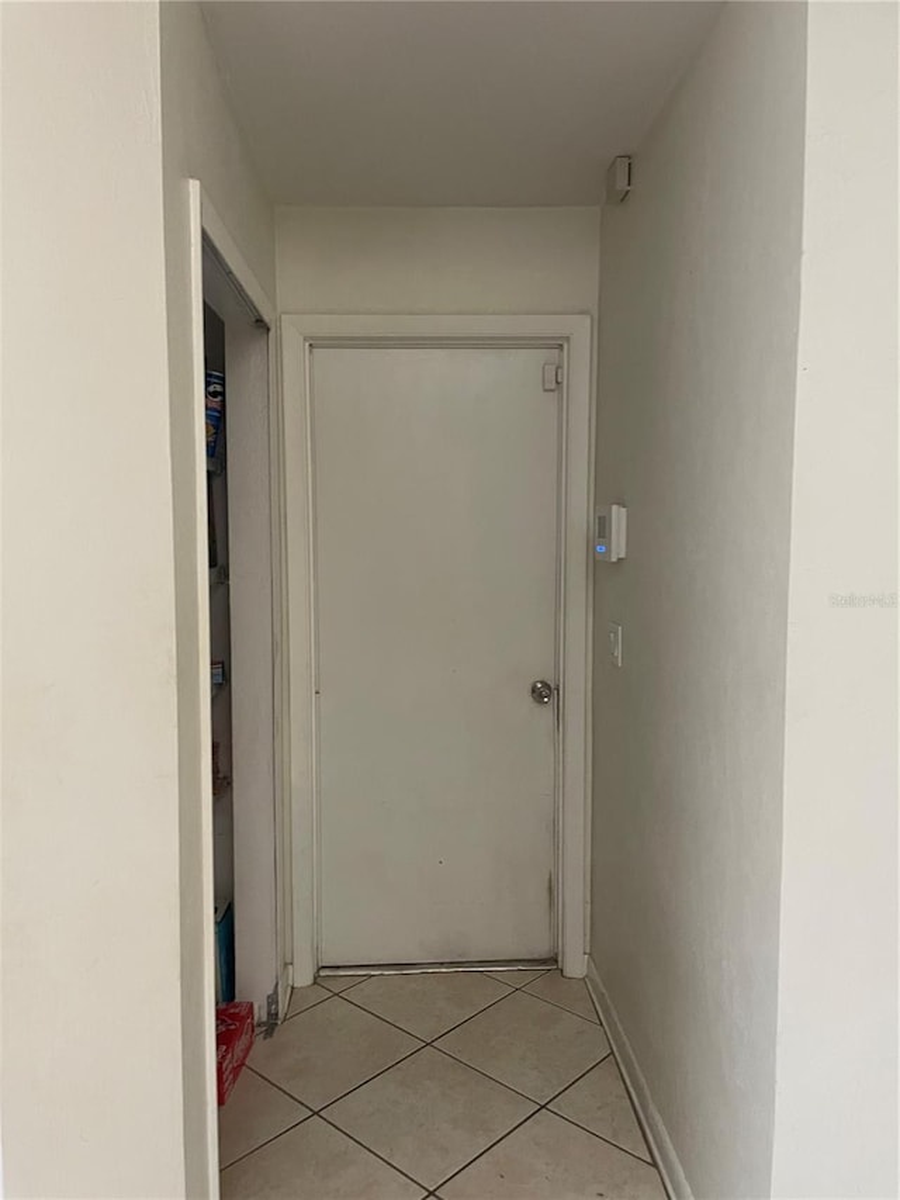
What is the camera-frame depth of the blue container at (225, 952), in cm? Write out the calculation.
Edges: (224, 906), (226, 1003)
Physical size across the line of sight: about 28.1 cm
Apparent size = sqrt((226 - 224)^2 + (1003 - 906)^2) = 97 px
Focal length: about 800 px
Distance from the camera = focal length * physical size / apparent size = 800 * 28.1 / 97 = 231.8 cm
